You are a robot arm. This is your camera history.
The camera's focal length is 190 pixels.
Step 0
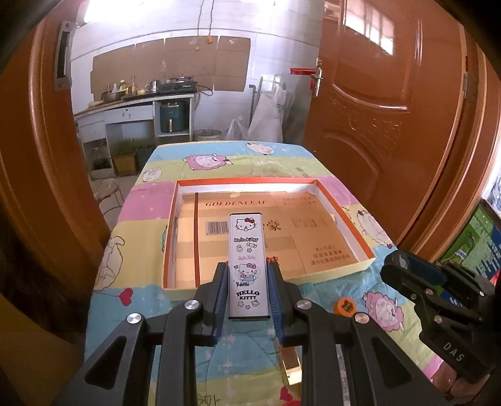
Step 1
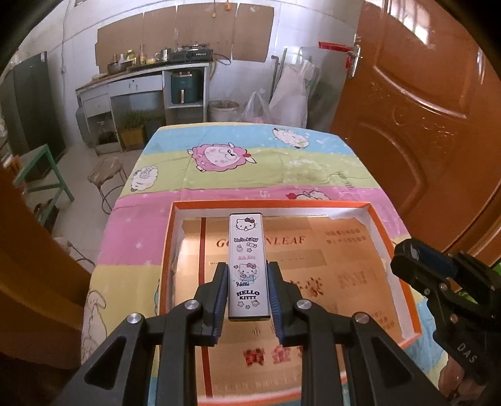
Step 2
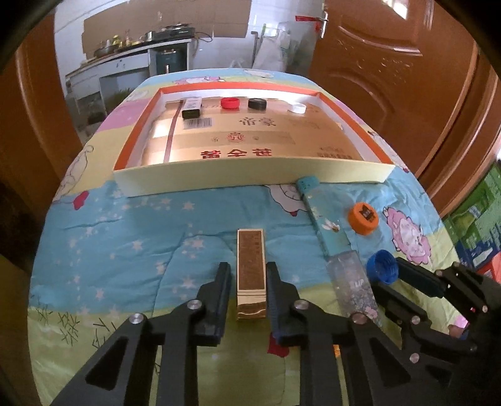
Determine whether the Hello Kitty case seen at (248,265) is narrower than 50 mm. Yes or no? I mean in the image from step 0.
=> Yes
